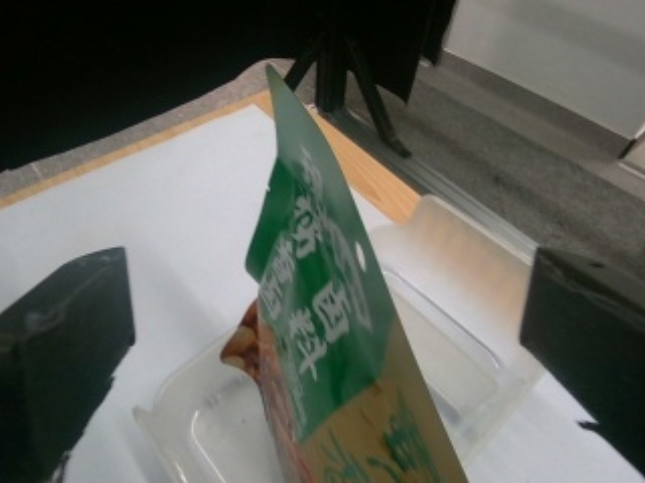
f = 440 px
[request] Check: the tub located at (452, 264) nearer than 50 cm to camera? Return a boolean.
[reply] true
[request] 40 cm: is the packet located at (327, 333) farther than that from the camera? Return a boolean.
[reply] false
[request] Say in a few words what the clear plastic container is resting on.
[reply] A white-topped table
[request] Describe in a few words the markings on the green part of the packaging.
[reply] White Chinese characters
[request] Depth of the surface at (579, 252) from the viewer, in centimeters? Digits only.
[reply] 128.2
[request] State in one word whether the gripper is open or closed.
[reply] Open
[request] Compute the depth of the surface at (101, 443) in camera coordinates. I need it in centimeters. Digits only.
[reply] 28.5
